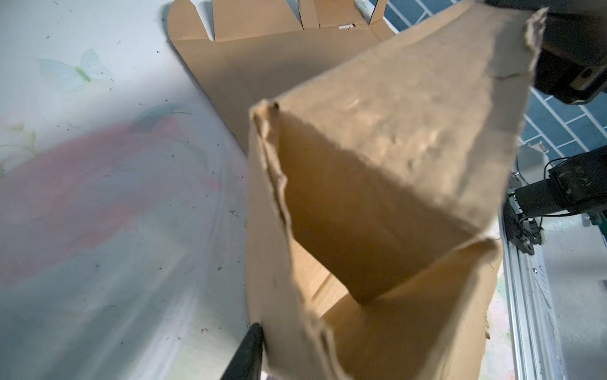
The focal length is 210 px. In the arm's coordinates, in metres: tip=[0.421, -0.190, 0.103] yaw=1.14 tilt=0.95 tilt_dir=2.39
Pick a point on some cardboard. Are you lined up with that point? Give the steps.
Cardboard: at (266, 53)
Going straight down, the gripper lands at: (246, 321)
Offset right in the picture ≈ -0.001 m
Offset up in the picture ≈ 0.299 m
Picture right, in the arm's axes = (cos(yaw), sin(yaw)) = (cos(1.14), sin(1.14)) = (0.418, 0.909)
Picture up, in the arm's axes = (-sin(yaw), cos(yaw)) = (-0.909, 0.418)
Move = offset right × picture right + offset up × picture up = -0.001 × (0.418, 0.909) + 0.299 × (-0.909, 0.418) = (-0.272, 0.124) m
Target = tip + move = (0.421, -0.190) + (-0.272, 0.124) = (0.149, -0.066) m
Length of the move = √((-0.272)² + 0.124²) = 0.299 m
Lined up (within 0.02 m)? 0.299 ≥ 0.02, so no
